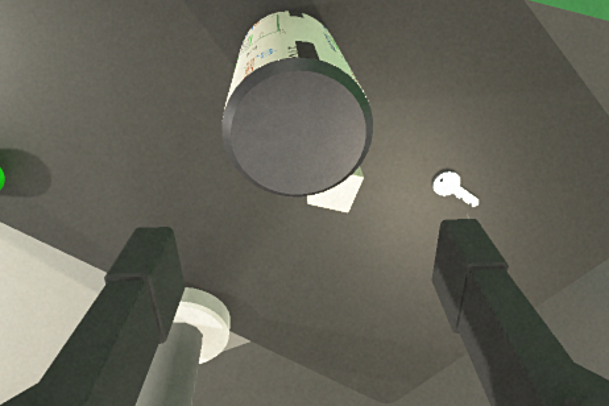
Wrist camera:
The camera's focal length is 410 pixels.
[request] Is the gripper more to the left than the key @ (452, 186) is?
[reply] yes
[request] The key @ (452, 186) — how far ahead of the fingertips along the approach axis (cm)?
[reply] Around 21.1 centimetres forward.
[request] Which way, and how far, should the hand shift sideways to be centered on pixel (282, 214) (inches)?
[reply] That's 0.8 inches left.
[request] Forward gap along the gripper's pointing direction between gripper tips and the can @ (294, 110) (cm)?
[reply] 7.6 centimetres or so.
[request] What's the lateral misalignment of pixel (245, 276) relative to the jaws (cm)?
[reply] From here, 5.7 centimetres left.
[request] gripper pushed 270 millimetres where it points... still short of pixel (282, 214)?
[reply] no
